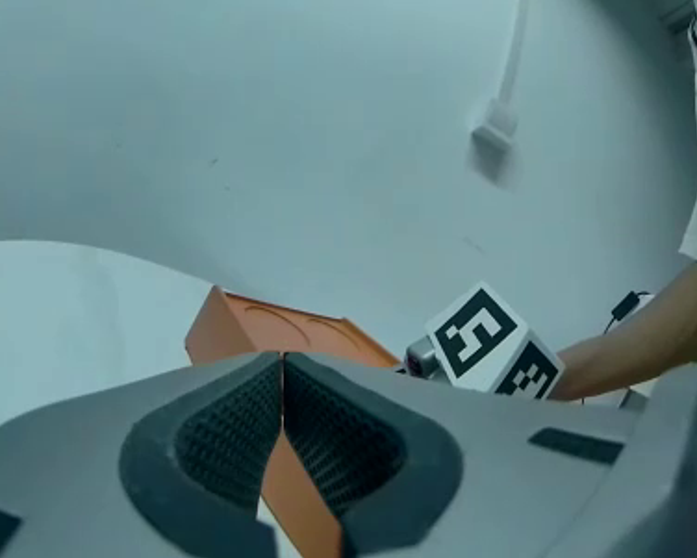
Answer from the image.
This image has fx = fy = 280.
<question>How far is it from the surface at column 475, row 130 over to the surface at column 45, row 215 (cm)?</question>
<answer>108.4 cm</answer>
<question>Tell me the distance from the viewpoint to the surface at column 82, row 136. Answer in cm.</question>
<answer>42.1 cm</answer>
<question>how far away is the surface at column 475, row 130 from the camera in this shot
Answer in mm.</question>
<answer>572 mm</answer>
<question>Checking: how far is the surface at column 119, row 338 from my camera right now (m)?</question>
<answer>0.218 m</answer>
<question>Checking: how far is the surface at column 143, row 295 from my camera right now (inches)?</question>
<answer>12.0 in</answer>
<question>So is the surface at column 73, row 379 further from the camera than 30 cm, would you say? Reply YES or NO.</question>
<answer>NO</answer>
